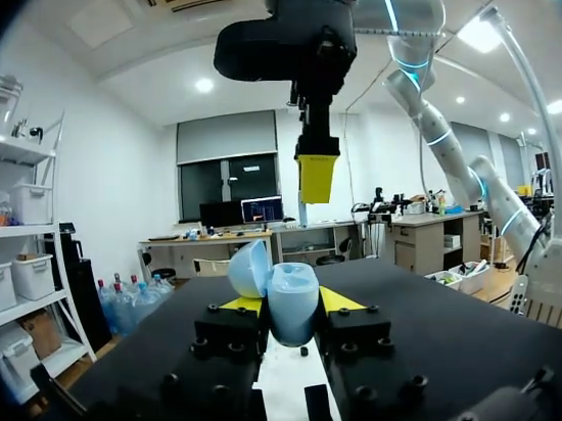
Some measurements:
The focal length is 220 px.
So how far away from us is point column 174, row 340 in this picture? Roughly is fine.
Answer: 1 foot.
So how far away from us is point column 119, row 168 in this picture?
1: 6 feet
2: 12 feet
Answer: 1: 6 feet
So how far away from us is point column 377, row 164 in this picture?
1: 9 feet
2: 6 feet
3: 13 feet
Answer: 1: 9 feet
